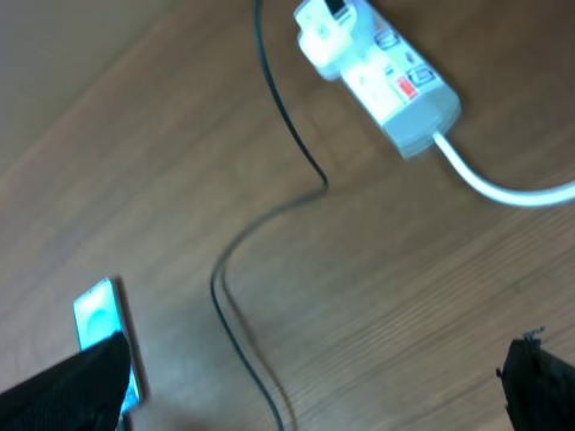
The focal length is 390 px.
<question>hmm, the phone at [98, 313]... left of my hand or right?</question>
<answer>left</answer>
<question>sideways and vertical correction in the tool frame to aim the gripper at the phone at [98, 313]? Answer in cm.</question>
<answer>25.1 cm left; 21.4 cm down</answer>
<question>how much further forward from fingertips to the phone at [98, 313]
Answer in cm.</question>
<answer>28.0 cm</answer>
